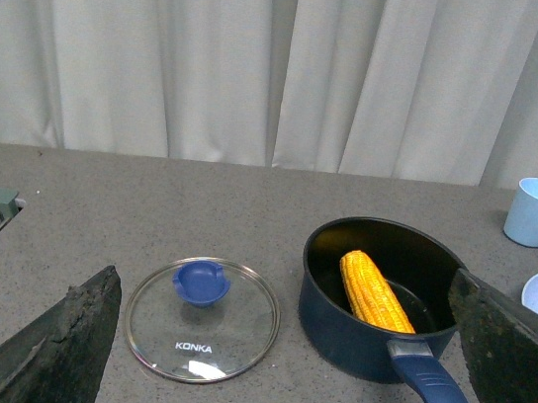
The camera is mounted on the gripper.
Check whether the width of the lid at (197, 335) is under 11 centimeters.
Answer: Nope
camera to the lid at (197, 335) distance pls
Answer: 41.4 centimeters
